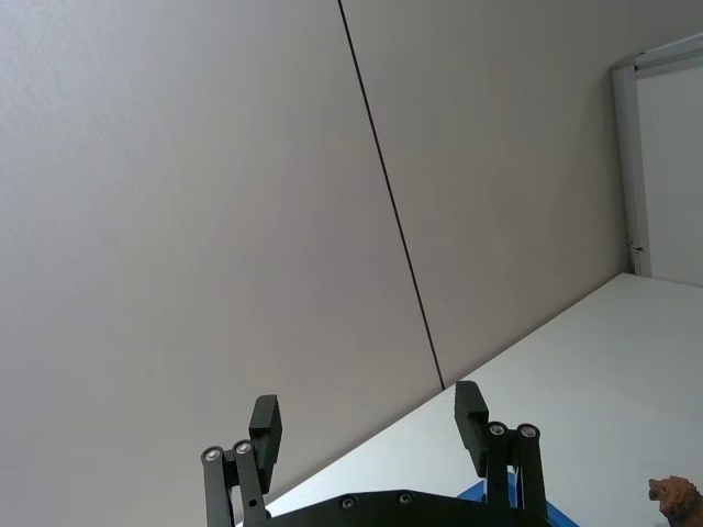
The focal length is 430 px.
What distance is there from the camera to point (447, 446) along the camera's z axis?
0.514 m

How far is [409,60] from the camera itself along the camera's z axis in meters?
0.526

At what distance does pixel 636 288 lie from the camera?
722 mm

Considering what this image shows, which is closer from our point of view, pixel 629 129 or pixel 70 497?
pixel 70 497

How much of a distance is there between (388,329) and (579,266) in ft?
1.255

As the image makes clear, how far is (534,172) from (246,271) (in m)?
0.451

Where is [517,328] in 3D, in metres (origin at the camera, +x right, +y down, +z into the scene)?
(0.259, 0.113, 0.679)

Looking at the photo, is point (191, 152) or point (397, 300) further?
point (397, 300)

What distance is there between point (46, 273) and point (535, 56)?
661 mm

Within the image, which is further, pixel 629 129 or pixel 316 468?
pixel 629 129

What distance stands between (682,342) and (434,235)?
361mm

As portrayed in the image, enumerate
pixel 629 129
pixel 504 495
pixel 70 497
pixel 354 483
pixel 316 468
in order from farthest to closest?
1. pixel 629 129
2. pixel 316 468
3. pixel 354 483
4. pixel 70 497
5. pixel 504 495

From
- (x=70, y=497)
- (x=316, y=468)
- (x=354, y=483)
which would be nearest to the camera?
(x=70, y=497)

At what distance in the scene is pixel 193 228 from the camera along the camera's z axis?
43.7cm

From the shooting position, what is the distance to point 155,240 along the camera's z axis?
42.1 centimetres

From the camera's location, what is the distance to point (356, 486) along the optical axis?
49.2cm

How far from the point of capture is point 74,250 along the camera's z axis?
390 millimetres

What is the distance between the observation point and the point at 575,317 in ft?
2.260

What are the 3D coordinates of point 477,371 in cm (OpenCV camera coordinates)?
(18.0, 16.6, 62.8)

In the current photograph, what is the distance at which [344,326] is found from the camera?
533mm

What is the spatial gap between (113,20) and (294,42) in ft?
0.563

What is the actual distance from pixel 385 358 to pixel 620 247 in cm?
50.8

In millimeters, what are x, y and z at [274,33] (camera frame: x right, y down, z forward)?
(-83, -234, 450)
